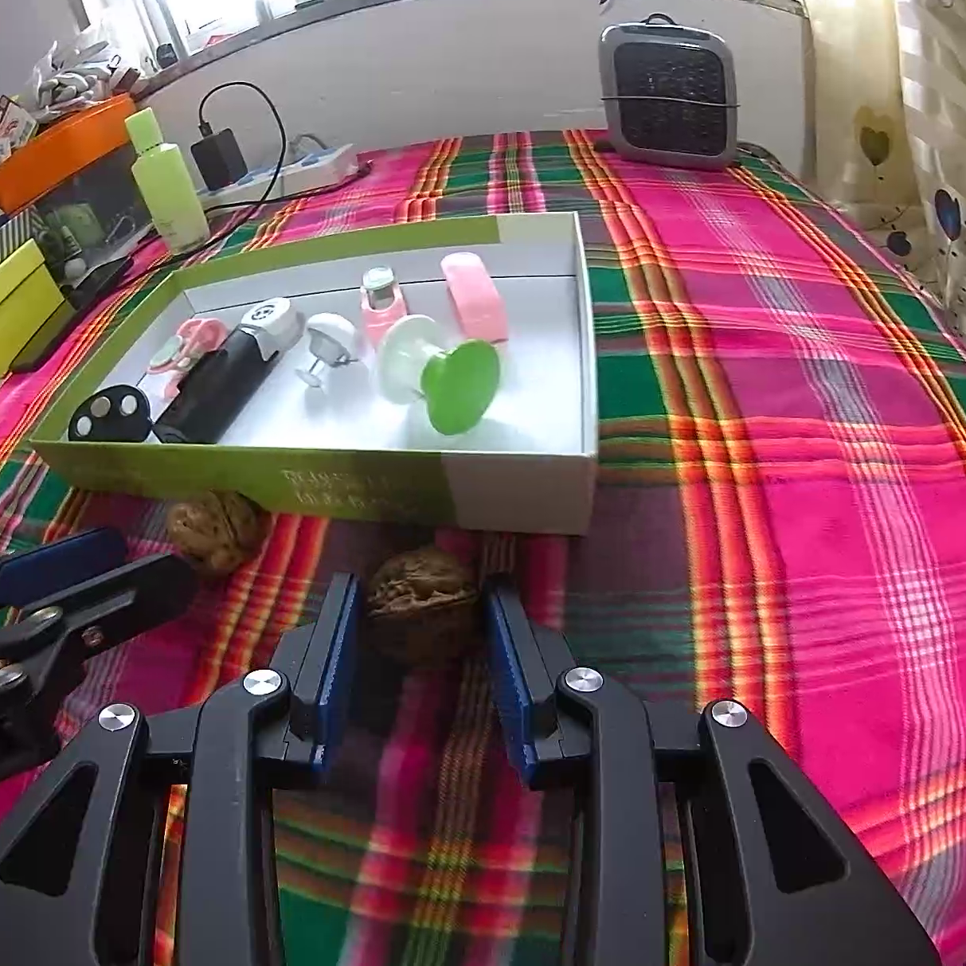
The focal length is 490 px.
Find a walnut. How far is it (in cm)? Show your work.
Position in the image: (422, 614)
Edge pixels: (373, 622), (479, 593)
Size in the image = √((479 - 373)² + (622 - 593)²) = 110 px
Physical size ≈ 2.6 cm
Depth = focal length × physical size / size in the image = 490 × 2.6 / 110 = 11.6 cm
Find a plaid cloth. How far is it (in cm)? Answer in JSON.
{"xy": [819, 489], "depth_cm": 12.1}
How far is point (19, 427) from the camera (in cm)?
27.9
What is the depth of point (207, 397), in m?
0.190
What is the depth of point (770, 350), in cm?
16.3
